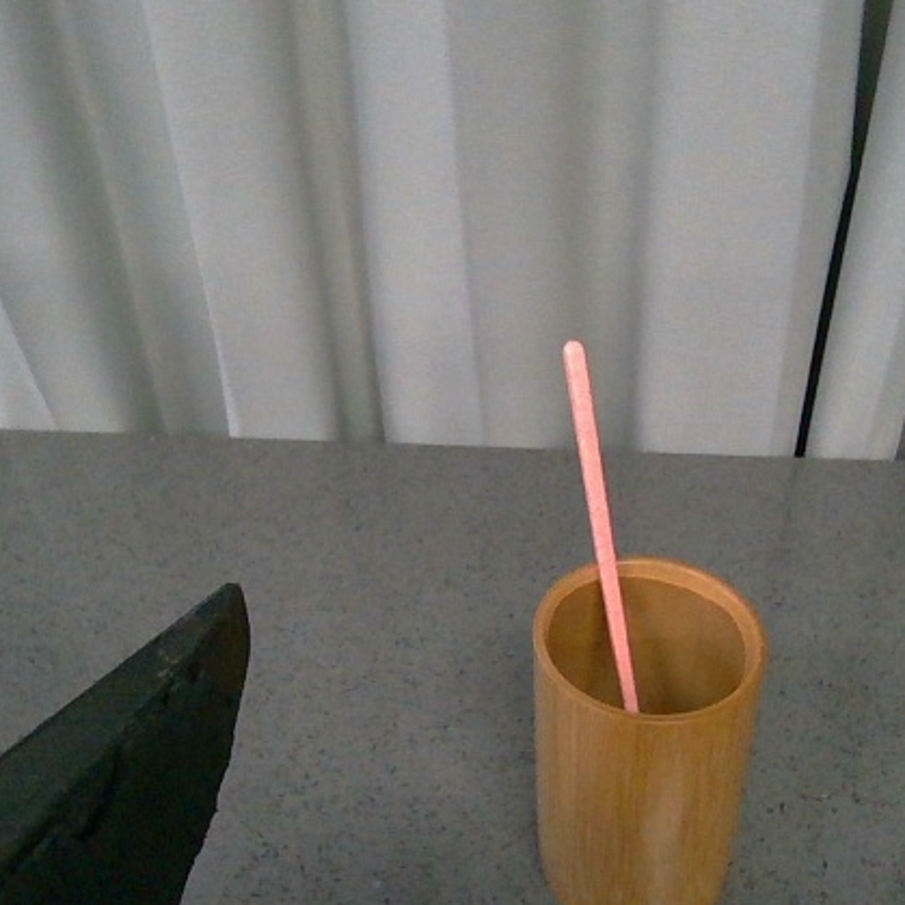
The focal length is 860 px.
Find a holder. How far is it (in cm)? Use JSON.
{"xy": [649, 744], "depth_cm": 27.7}
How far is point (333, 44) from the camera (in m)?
0.55
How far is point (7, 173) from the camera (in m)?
0.57
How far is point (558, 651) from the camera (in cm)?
32.6
